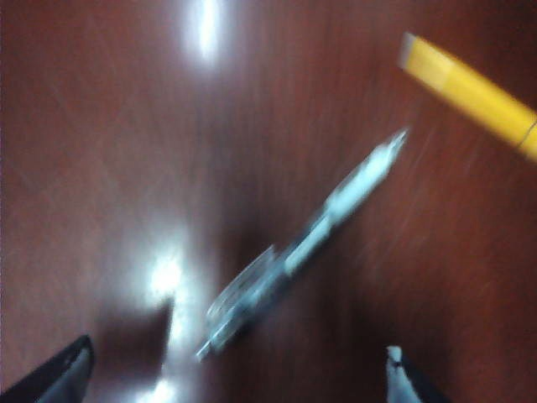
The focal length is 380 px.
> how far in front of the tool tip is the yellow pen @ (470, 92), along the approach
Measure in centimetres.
14.1 cm ahead.
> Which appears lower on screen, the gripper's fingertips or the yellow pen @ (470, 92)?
In the picture, the gripper's fingertips appear lower than the yellow pen @ (470, 92).
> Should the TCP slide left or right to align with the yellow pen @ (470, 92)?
I'd say right.
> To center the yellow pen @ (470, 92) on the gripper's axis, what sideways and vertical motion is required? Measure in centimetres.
Move 11.0 cm right and 3.2 cm up.
